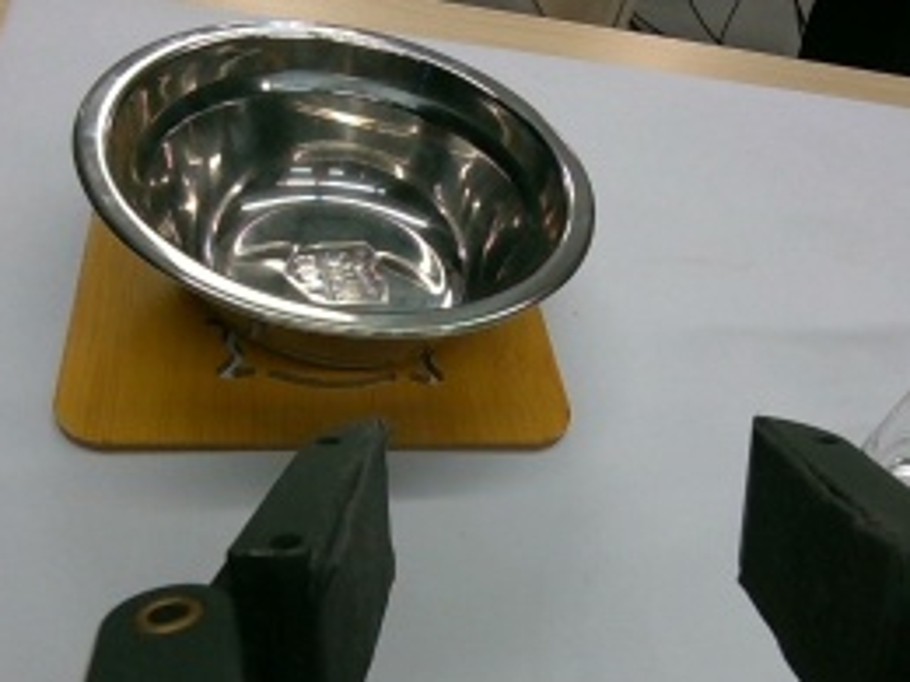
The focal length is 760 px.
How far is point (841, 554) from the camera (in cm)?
7.9
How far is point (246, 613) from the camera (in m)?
0.07
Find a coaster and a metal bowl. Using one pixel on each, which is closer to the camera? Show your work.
Coaster: at (176, 382), depth ≈ 20.4 cm
Metal bowl: at (320, 169), depth ≈ 25.3 cm
Comparison: 20.4 < 25.3
Answer: coaster
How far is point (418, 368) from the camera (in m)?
0.23
